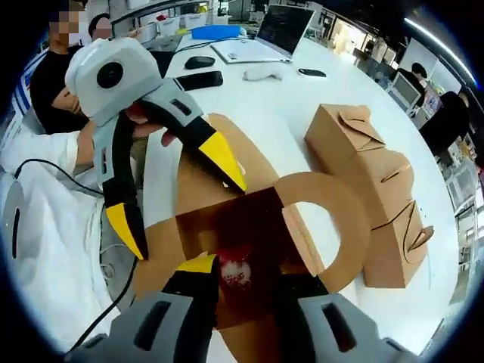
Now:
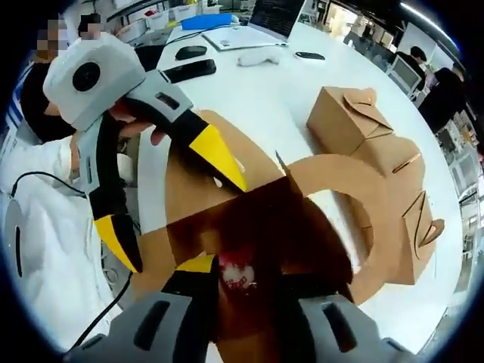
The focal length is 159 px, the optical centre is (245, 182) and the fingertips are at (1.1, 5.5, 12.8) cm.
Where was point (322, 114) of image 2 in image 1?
[318, 129]
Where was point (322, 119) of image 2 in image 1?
[318, 133]
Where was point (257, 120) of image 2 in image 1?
[259, 131]
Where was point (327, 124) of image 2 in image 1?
[323, 138]
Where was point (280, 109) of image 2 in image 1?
[280, 122]
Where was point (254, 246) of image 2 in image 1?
[252, 242]
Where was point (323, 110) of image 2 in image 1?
[319, 125]
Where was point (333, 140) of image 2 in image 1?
[328, 152]
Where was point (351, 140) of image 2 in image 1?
[344, 152]
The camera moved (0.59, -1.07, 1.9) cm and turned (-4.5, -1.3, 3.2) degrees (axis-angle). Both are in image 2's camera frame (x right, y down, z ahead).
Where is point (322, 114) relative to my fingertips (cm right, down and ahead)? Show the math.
In image 1: (318, 129)
Lens distortion: too large to triangulate
Estimated depth ~ 19.4 cm
Right of the camera ~ 11.0 cm
Down from the camera ~ -9.8 cm
From the fingertips = (right, down, depth) - fingertips = (11.0, -9.8, 19.4) - (1.1, 5.5, 12.8) = (9.9, -15.3, 6.6) cm
Would the fingertips close on that exact spot? no
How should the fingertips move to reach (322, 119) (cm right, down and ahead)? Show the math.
In image 1: (318, 133)
Lens distortion: too large to triangulate
Estimated depth ~ 19.9 cm
Right of the camera ~ 11.2 cm
Down from the camera ~ -9.2 cm
From the fingertips = (right, down, depth) - fingertips = (11.2, -9.2, 19.9) - (1.1, 5.5, 12.8) = (10.1, -14.7, 7.1) cm
Would the fingertips close on that exact spot? no
